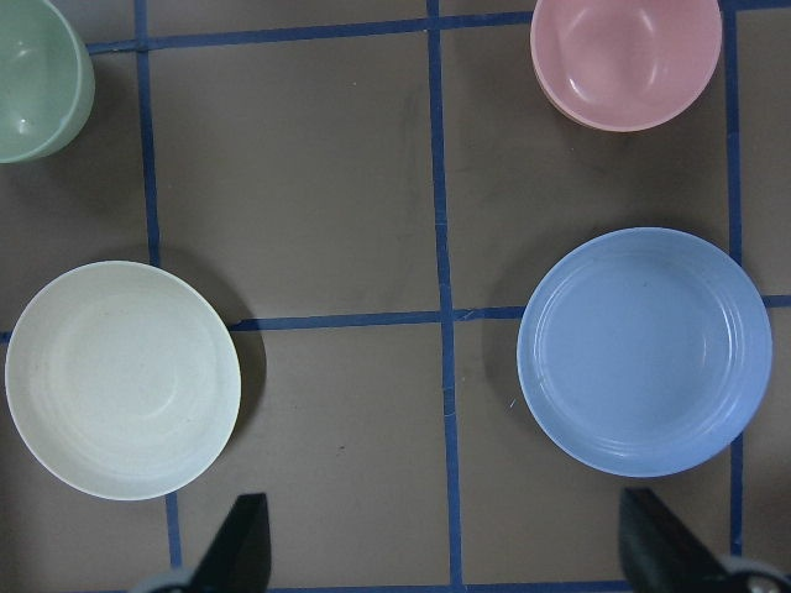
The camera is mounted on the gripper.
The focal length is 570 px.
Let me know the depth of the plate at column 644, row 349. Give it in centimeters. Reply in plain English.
The distance between the lens and the plate at column 644, row 349 is 47.7 centimeters.

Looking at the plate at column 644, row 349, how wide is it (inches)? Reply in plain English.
For the plate at column 644, row 349, the width is 7.9 inches.

